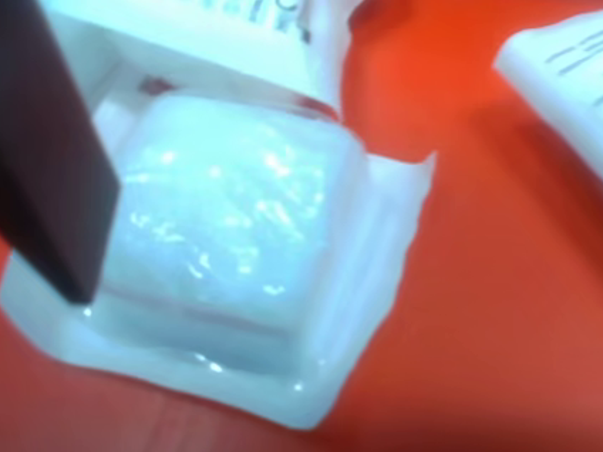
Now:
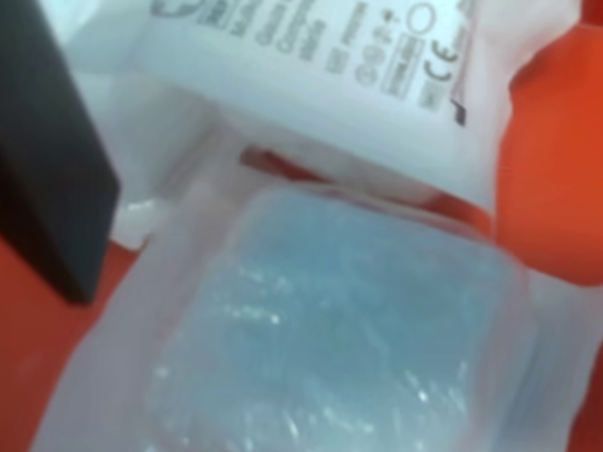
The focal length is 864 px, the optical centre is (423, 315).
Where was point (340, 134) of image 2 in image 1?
[215, 52]
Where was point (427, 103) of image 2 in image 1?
[279, 27]
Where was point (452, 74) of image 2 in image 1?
[297, 6]
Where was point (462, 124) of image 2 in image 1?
[308, 42]
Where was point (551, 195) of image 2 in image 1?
[386, 102]
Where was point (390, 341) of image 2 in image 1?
[263, 190]
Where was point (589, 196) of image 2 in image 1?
[415, 102]
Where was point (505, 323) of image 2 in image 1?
[348, 177]
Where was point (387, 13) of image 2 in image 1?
out of view
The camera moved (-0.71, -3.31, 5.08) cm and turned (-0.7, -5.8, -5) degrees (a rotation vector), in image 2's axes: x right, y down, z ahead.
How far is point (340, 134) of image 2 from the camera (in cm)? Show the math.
Match in image 1: (215, 52)
Lens distortion: small
Without the rotation = (215, 52) rotated by (0.7, 5.8, 5) degrees = (329, 32)
Shift in y = 32 - 134 = -102 px
Pixels from centre = 32 - 315 = -283 px
Depth = (focal length · move down - pixels from centre · move ahead) / shift = (864 · (-3.31) - (-283) · 5.08) / (-102) = (-2859.84 - (-1437.64)) / (-102) = -1422.2 / (-102) = 13.9 cm
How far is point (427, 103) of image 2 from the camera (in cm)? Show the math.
Match in image 1: (279, 27)
Lens distortion: small
Without the rotation = (279, 27) rotated by (0.7, 5.8, 5) degrees = (393, 11)
Shift in y = 11 - 103 = -92 px
Pixels from centre = 11 - 315 = -304 px
Depth = (focal length · move down - pixels from centre · move ahead) / shift = (864 · (-3.31) - (-304) · 5.08) / (-92) = (-2859.84 - (-1544.32)) / (-92) = -1315.52 / (-92) = 14.3 cm
